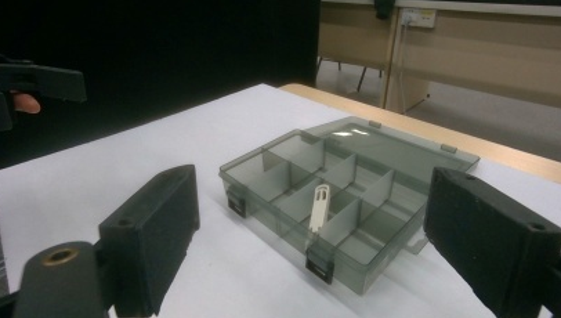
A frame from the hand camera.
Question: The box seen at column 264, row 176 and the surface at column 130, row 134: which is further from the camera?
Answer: surface at column 130, row 134

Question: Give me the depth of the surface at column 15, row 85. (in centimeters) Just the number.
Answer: 24.5

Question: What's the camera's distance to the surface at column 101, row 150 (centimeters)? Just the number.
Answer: 46.5

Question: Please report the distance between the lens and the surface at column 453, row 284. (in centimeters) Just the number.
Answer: 24.9

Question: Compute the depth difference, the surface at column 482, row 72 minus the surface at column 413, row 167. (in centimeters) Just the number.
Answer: 98.2

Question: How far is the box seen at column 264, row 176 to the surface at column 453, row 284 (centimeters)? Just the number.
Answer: 19.9

